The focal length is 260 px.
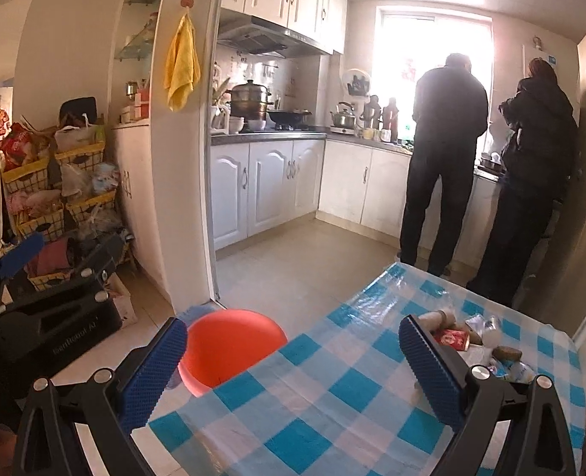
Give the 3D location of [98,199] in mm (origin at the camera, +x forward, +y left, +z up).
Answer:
(1037, 969, 199)

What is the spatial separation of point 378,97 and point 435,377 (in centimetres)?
242.4

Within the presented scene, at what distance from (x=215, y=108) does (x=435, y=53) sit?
78.89 inches

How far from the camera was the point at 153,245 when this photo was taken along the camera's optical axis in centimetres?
101.1

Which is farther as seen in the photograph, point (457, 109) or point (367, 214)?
point (367, 214)

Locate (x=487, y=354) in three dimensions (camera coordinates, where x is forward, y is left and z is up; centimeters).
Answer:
(29.7, -30.5, -18.0)

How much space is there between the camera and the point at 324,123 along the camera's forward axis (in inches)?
90.31

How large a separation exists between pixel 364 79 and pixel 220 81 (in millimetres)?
1283

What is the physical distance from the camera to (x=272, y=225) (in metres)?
1.89

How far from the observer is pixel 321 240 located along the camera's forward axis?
196.8 centimetres

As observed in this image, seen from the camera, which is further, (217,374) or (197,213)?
(197,213)

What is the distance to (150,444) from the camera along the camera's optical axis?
1.766ft

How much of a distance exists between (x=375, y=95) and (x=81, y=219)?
2.36m

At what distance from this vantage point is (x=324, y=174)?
2.14 m

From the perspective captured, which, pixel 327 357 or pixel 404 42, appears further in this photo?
pixel 404 42

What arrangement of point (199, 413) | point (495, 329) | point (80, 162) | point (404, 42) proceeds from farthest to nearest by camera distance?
1. point (404, 42)
2. point (80, 162)
3. point (495, 329)
4. point (199, 413)

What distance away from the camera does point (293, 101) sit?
228.8 centimetres

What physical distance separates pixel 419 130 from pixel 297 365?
55.47 inches

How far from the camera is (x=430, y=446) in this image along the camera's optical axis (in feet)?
0.67

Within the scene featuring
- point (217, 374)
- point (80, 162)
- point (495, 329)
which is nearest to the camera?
point (495, 329)

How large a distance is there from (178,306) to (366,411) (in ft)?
3.53

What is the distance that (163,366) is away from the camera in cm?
8.1

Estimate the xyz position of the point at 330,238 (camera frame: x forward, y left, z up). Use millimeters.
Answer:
(2014, -292, -6)
